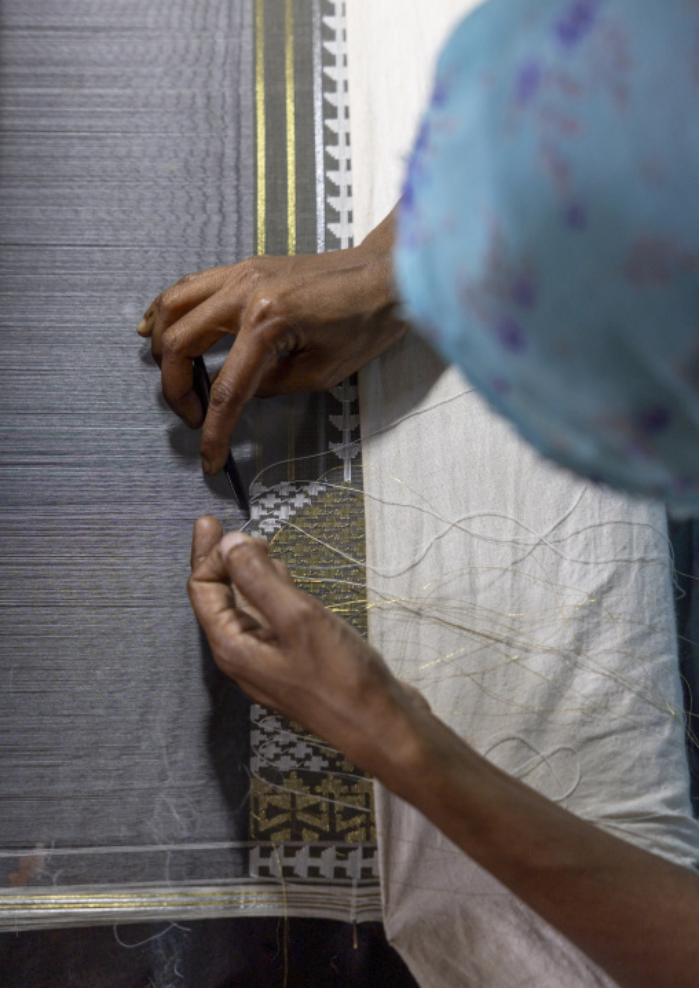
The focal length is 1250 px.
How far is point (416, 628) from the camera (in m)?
0.767
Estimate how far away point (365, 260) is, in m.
0.781
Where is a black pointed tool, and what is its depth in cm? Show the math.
Pixel: (230, 461)
Opposite edges: (194, 358), (248, 516)
Size in pixels = sqrt((248 - 194)^2 + (516 - 358)^2) = 167 px
True size: about 10.5 cm
Distance = focal length * true size / size in pixels = 1250 * 10.5 / 167 = 78.6 cm
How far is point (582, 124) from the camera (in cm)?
46.4
